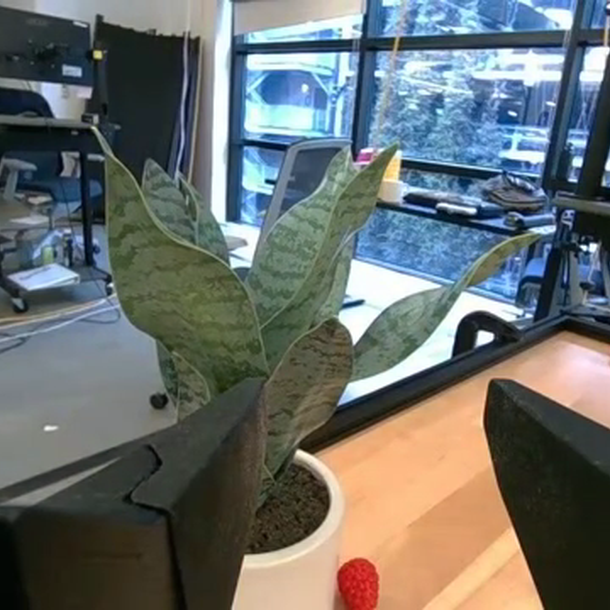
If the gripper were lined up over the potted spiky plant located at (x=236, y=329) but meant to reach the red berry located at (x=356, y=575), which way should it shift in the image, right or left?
Right

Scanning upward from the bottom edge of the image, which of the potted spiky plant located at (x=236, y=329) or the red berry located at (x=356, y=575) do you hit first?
The red berry

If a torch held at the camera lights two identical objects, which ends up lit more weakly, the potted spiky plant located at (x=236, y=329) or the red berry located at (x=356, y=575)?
The red berry

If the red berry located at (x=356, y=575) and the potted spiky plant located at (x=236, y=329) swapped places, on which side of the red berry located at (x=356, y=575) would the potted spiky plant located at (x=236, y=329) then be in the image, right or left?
Right

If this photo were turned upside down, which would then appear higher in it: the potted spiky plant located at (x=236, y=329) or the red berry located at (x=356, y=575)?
The red berry

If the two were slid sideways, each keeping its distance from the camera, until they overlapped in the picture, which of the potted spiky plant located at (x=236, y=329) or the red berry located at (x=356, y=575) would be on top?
The potted spiky plant

